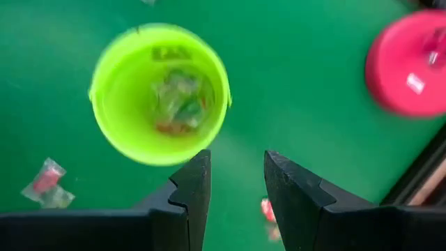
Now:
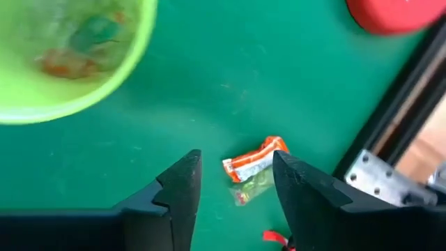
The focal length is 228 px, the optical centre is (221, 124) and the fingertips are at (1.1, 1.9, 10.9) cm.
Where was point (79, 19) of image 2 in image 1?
[181, 104]
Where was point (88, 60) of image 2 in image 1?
[182, 125]
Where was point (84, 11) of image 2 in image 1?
[186, 98]
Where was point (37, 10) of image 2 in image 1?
[161, 98]
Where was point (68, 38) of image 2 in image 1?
[175, 114]
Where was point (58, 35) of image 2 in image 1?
[170, 112]
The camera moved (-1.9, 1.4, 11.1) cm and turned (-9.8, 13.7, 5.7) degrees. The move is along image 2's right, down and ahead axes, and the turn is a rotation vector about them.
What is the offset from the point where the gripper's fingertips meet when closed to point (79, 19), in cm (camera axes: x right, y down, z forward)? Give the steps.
Match in image 1: (181, 104)
Lens distortion: small
Corrected for the turn = (181, 104) rotated by (9.8, -13.7, -5.7) degrees = (115, 68)
Disparity in y = 68 - 19 = 49 px
Pixels from centre = 68 - 124 = -56 px
Depth = (focal length × move down - pixels from centre × move ahead) / disparity = (228 × 1.4 - (-56) × 11.1) / 49 = (319.2 - (-621.6)) / 49 = 940.8 / 49 = 19.2 cm
Right of the camera ≈ -12.2 cm
Down from the camera ≈ -8.9 cm
Offset = (right, down, depth) - fingertips = (-12.2, -8.9, 19.2) - (1.1, 1.9, 10.9) = (-13.3, -10.8, 8.3) cm
Would closing now pinch that exact spot? no
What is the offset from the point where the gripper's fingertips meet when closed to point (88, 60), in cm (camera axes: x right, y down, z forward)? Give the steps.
Match in image 1: (182, 125)
Lens distortion: small, but the parallax is too slight for a reliable depth
Estimated depth ≈ 19.6 cm
Right of the camera ≈ -11.6 cm
Down from the camera ≈ -5.6 cm
Offset = (right, down, depth) - fingertips = (-11.6, -5.6, 19.6) - (1.1, 1.9, 10.9) = (-12.7, -7.5, 8.7) cm
Would closing now pinch that exact spot? no
